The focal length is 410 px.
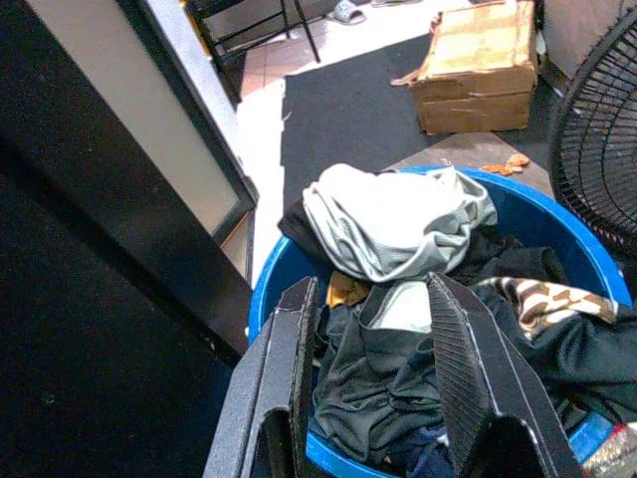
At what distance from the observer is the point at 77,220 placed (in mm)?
239

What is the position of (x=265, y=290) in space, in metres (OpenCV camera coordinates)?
(-0.055, 0.048, 0.392)

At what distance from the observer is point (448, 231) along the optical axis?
1.275 feet

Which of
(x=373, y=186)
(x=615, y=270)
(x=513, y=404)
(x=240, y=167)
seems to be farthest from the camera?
(x=240, y=167)

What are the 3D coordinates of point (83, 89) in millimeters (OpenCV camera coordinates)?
(-161, -102, 271)

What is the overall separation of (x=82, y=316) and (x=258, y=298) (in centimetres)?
19.1

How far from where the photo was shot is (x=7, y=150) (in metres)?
0.204

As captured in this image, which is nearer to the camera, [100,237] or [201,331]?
[100,237]

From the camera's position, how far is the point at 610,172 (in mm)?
455

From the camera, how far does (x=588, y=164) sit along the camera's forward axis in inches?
17.86

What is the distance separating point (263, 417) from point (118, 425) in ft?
0.622

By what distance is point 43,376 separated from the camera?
0.176 meters

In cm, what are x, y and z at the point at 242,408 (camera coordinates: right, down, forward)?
(-1.3, 2.8, 6.8)

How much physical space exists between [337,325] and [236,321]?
0.108 metres

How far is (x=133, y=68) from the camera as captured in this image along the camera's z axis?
83.7 centimetres

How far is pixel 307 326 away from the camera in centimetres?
8.5

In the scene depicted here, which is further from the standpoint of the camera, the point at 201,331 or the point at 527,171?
the point at 527,171

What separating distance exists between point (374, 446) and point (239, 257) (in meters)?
0.810

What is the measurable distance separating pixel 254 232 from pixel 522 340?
3.035 ft

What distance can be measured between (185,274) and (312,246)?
13.7cm

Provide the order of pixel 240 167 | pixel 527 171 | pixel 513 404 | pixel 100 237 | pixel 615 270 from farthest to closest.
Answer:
pixel 240 167 → pixel 527 171 → pixel 615 270 → pixel 100 237 → pixel 513 404

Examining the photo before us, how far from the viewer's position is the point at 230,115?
1165mm

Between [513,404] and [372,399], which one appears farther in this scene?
[372,399]
